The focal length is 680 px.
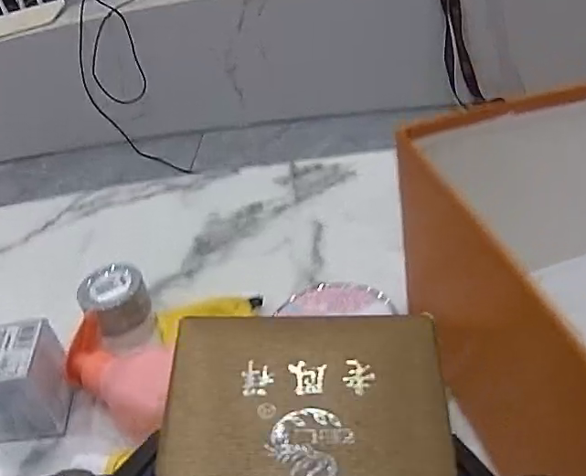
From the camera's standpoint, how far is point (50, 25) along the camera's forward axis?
53.50 inches

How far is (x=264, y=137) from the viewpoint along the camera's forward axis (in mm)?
1423

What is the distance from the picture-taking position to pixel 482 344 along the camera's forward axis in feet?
0.866

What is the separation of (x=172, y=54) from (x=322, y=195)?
3.281ft

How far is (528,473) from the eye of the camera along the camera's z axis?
243mm

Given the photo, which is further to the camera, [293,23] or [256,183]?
[293,23]

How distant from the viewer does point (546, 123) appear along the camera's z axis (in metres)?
0.322

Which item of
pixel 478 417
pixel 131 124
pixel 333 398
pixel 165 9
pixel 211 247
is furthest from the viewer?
pixel 131 124

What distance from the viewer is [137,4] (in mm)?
1348

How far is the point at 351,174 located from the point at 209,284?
14.1cm

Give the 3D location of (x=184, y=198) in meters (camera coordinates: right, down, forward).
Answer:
(-0.081, -0.030, 0.508)

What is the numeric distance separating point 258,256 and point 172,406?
1.051ft

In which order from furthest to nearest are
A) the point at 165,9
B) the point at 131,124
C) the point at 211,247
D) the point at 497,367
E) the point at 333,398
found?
the point at 131,124
the point at 165,9
the point at 211,247
the point at 497,367
the point at 333,398

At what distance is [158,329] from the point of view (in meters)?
0.398

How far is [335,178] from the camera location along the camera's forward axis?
0.496 meters

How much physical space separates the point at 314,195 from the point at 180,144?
1.026 meters

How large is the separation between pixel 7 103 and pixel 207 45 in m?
0.494

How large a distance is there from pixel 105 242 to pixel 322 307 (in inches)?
7.46

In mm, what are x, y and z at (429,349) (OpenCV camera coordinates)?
(25, 21, 126)

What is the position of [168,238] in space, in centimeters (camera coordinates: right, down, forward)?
(-8.6, 0.0, 47.3)

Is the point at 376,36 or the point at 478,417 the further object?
the point at 376,36

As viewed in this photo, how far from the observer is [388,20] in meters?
1.305

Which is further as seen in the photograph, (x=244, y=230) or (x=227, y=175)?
(x=227, y=175)
